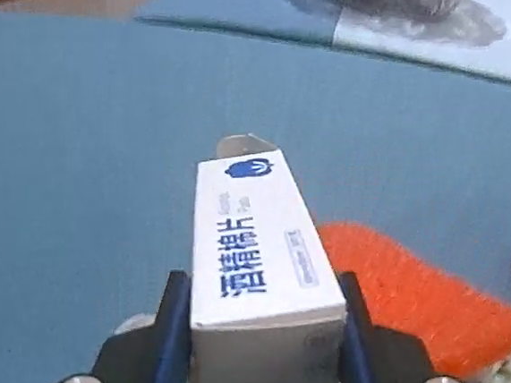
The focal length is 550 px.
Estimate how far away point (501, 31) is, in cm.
60.5
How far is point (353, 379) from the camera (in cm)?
8.8
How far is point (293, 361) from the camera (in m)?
0.100
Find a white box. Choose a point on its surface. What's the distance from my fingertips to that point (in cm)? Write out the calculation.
Where the fingertips would meet: at (262, 300), depth: about 13.1 cm
White box: at (265, 277), depth: about 10.9 cm
Forward = object depth - fingertip depth = 10.9 - 13.1 = -2.2 cm
Right of the fingertips: about 0.1 cm
Down from the fingertips: about -1.0 cm
Distance = sqrt(forward^2 + right^2 + down^2) = sqrt((-2.2)^2 + 0.1^2 + (-1.0)^2) = 2.4 cm
